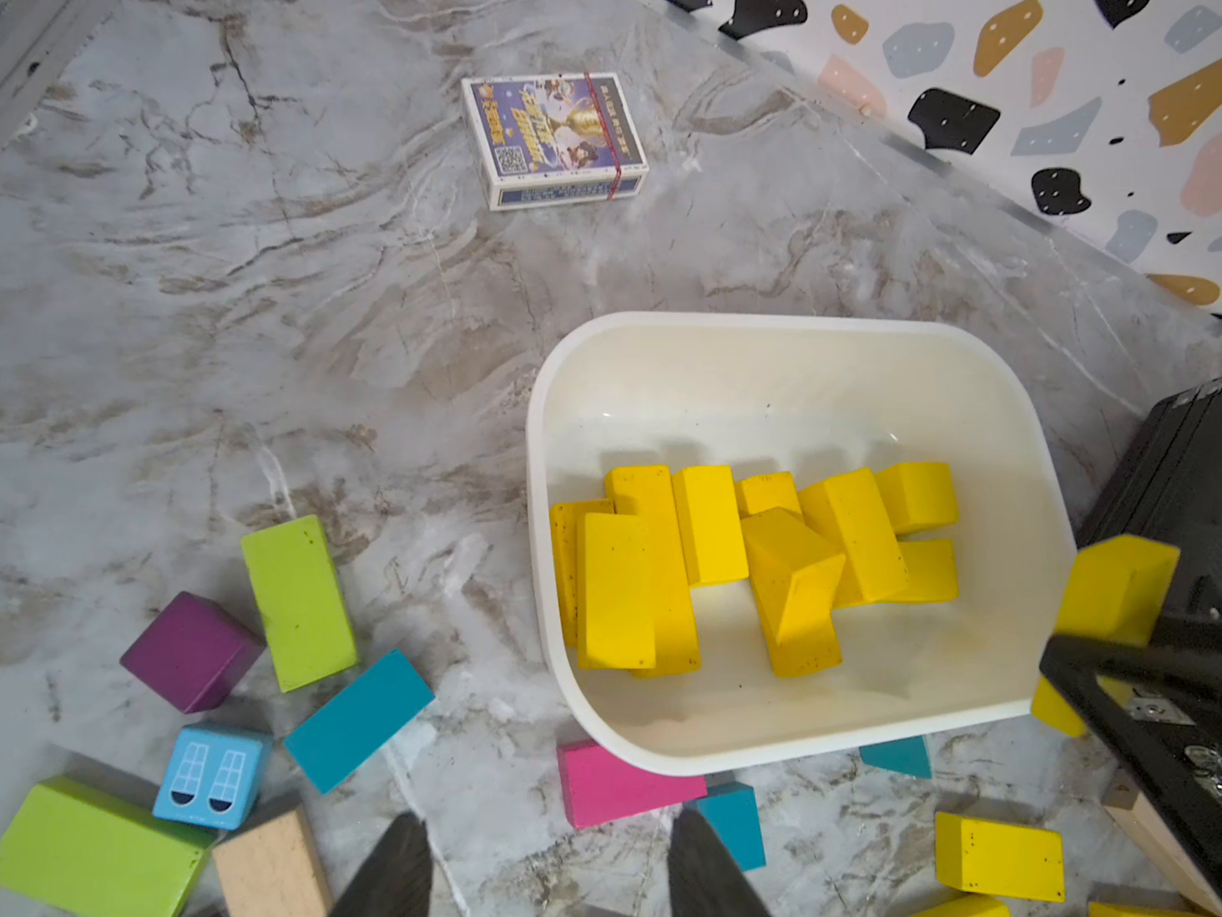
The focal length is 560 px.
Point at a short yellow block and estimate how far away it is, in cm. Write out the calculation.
Position in the image: (704, 485)
Opposite edges: (700, 467), (719, 584)
Size in pixels = √((719 - 700)² + (584 - 467)²) = 119 px
Real size ≈ 4.9 cm
Depth = focal length · real size / size in pixels = 560 · 4.9 / 119 = 23.1 cm
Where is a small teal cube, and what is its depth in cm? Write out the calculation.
Position in the image: (219, 757)
Opposite edges: (170, 764), (258, 789)
Size in pixels = √((258 - 170)² + (789 - 764)²) = 91 px
Real size ≈ 3.1 cm
Depth = focal length · real size / size in pixels = 560 · 3.1 / 91 = 19.1 cm
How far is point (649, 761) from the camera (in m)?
0.18
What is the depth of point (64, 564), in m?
0.21
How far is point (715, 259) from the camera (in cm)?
31.2
